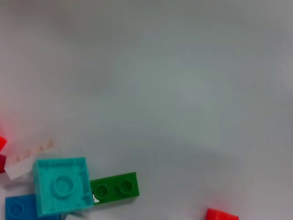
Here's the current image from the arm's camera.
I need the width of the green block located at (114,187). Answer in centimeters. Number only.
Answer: 1.6
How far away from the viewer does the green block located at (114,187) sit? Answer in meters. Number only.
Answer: 0.181
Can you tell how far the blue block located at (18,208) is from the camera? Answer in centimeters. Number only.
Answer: 17.0
